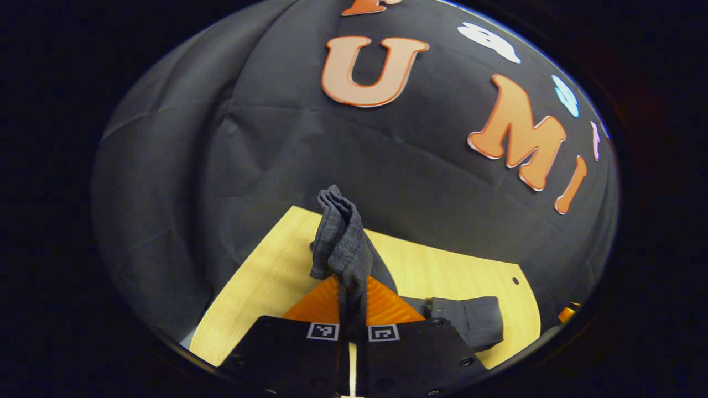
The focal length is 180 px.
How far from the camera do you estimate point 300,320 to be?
3.11 inches

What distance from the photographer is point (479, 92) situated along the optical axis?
0.735 feet

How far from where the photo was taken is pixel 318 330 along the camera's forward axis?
67 mm

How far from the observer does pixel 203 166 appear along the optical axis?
0.352 metres

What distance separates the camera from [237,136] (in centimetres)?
33.4

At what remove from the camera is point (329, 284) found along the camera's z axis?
0.126 meters

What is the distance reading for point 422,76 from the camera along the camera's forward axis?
0.230 metres

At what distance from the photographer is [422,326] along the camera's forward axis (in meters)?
0.066

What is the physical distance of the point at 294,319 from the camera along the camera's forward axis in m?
0.078
